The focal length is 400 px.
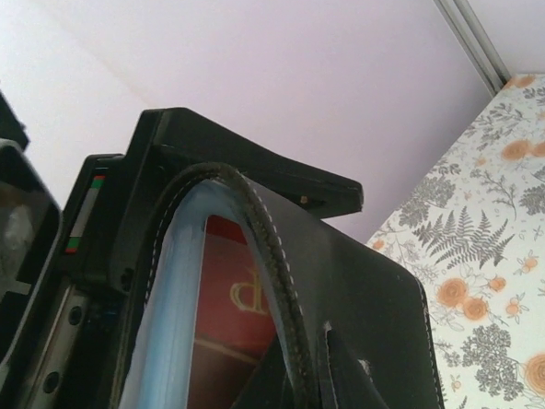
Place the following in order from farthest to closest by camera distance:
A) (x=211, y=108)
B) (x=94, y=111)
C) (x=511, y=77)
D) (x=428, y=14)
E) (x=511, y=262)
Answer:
(x=511, y=77) → (x=428, y=14) → (x=211, y=108) → (x=94, y=111) → (x=511, y=262)

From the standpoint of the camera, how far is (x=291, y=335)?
0.240 feet

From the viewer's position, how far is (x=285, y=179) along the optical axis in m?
0.145

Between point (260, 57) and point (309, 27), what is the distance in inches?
3.47

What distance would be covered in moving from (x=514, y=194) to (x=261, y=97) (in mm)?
381

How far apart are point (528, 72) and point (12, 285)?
765 millimetres

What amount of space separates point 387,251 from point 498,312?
0.215 meters

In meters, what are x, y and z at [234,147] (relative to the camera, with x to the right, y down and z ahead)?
(-0.014, -0.021, 0.148)

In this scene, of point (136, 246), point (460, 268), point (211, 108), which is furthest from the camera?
point (211, 108)

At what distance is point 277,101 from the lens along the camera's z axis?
0.603 meters

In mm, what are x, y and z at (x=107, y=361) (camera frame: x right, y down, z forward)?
(-56, 53, 138)

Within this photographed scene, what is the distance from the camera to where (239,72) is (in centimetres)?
57.6

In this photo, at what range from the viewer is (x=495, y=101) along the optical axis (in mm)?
647

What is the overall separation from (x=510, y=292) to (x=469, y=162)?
0.816 ft

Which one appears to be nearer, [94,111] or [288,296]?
[288,296]

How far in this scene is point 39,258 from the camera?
0.376 ft

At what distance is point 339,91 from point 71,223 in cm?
54.7

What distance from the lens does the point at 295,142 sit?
629 millimetres

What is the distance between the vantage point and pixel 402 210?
0.655 m

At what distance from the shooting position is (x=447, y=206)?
579mm

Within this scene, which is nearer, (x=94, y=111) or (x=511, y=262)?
(x=511, y=262)

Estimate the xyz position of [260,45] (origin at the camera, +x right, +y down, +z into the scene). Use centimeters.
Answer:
(-1.7, -22.7, 57.2)

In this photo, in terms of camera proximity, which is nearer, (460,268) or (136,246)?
(136,246)
